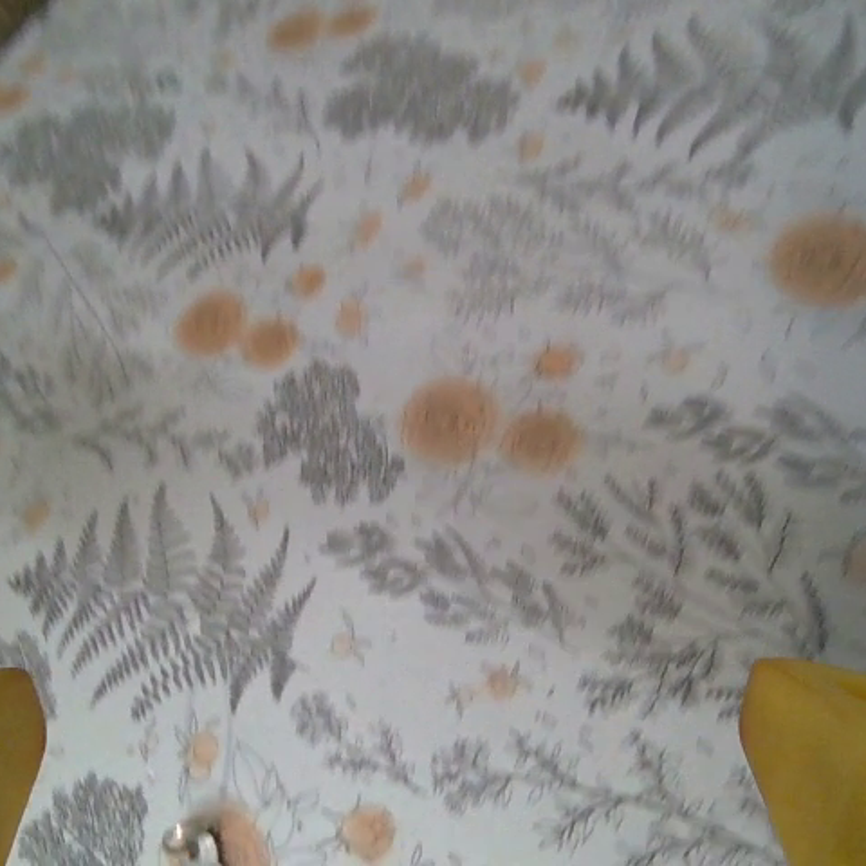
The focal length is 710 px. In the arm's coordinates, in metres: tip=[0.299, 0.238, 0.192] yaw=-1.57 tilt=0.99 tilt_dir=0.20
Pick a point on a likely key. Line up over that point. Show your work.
Likely key: pixel (208, 839)
Going straight down, the gripper lands at: (539, 781)
Gap right in the picture ≈ -0.123 m
Gap up in the picture ≈ -0.016 m
Picture right, in the arm's axes = (cos(yaw), sin(yaw)) = (cos(-1.57), sin(-1.57)) = (0.001, -1.000)
Picture up, in the arm's axes = (-sin(yaw), cos(yaw)) = (1.000, 0.001)
Move = gap right * picture right + gap up * picture up = -0.123 * (0.001, -1.000) + (-0.016) * (1.000, 0.001) = (-0.016, 0.123) m
Target = tip + move = (0.299, 0.238) + (-0.016, 0.123) = (0.283, 0.361) m
Distance to move = sqrt((-0.016)^2 + 0.123^2) = 0.124 m
Lined up before the move (within 0.02 m)? 0.124 >= 0.02, so no
